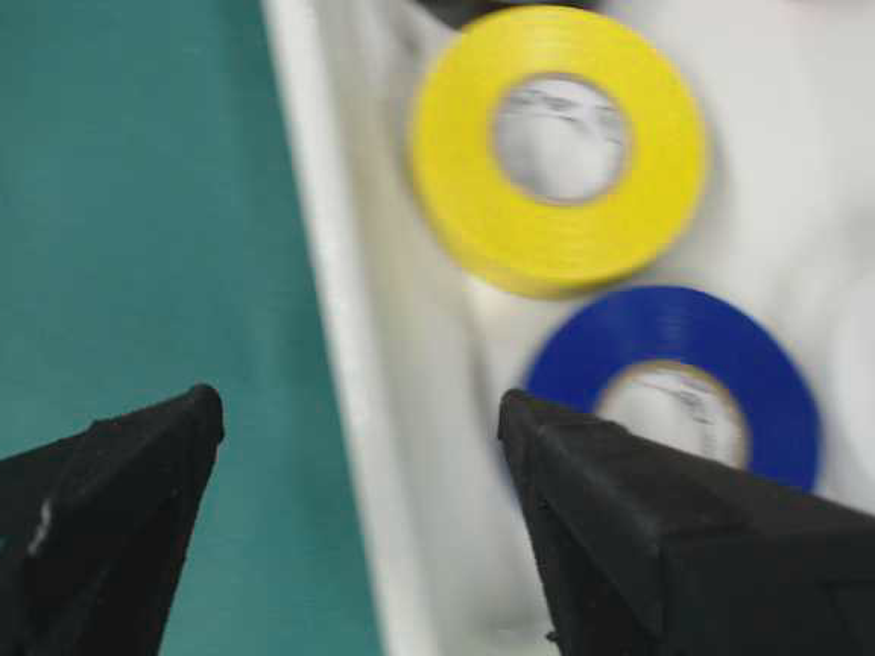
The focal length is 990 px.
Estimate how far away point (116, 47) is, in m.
0.269
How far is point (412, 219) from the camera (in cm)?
25.9
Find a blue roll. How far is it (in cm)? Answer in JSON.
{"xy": [679, 378], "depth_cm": 25.1}
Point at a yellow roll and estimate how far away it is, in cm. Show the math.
Pixel: (556, 143)
Endpoints: (426, 208), (684, 83)
Apparent size = sqrt((684 - 426)^2 + (208 - 83)^2) = 287 px
Physical size ≈ 7.5 cm
Depth = focal length * physical size / apparent size = 990 * 7.5 / 287 = 25.9 cm
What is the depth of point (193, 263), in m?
0.257
